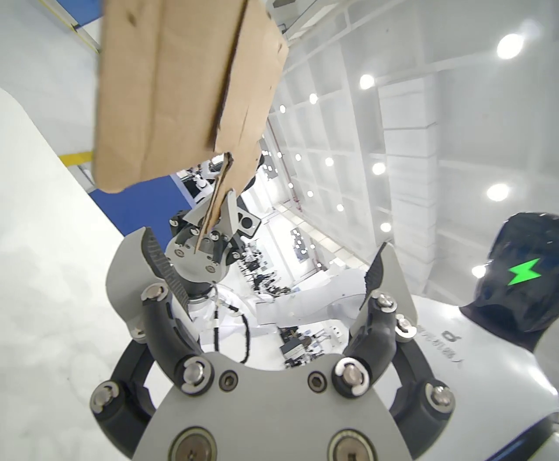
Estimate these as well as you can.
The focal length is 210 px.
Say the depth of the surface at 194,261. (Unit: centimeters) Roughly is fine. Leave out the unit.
24
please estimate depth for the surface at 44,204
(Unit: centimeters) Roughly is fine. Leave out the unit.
36
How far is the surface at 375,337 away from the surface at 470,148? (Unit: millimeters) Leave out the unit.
6194
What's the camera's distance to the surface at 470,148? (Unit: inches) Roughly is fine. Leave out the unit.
165
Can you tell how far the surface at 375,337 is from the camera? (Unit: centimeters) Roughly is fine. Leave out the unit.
7
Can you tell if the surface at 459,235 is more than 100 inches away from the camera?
Yep
